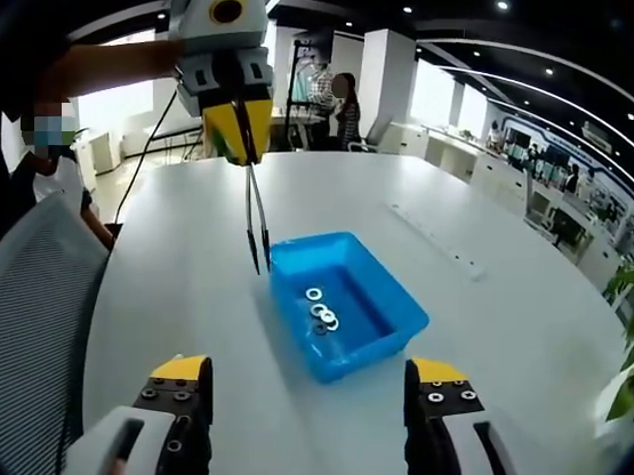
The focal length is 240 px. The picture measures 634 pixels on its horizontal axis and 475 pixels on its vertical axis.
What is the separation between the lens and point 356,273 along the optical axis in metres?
0.312

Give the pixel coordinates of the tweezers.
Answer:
(250,239)

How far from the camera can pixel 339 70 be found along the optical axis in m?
3.695

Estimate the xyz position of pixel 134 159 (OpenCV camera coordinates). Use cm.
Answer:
(-332.3, -150.8, 333.4)

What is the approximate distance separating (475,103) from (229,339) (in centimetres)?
662.3

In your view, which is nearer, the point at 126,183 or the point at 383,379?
the point at 383,379

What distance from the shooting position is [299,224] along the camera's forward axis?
43.3 centimetres

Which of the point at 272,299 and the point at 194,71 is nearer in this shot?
the point at 194,71

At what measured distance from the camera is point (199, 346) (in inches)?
8.25

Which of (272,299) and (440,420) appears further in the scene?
(272,299)

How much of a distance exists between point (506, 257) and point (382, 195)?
0.349m

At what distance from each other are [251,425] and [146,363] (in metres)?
0.126

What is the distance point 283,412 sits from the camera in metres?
0.167

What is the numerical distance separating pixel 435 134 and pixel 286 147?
2.209m

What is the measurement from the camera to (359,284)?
30.7 cm

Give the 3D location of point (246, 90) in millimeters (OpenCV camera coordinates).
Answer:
(-51, -108, 148)

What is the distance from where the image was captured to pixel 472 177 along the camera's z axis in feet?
7.235

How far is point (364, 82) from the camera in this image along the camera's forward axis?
12.528 feet
